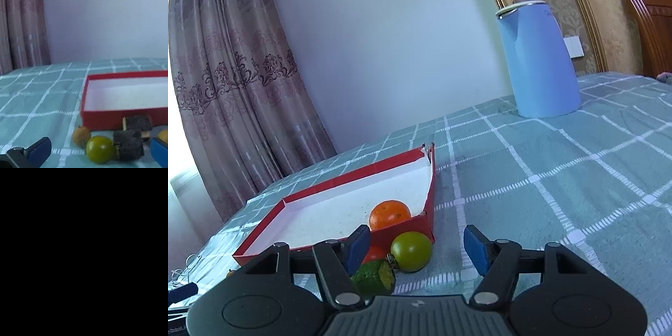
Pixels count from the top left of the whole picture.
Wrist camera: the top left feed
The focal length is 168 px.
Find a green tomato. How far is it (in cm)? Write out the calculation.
Position in the image: (100, 152)
Opposite edges: (85, 149), (115, 149)
Size in the image = 115 - 85 = 30 px
True size ~ 3.2 cm
Depth = focal length * true size / size in the image = 168 * 3.2 / 30 = 17.9 cm
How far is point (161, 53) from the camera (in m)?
1.122
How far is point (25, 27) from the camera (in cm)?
109.0
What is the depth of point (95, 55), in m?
1.257
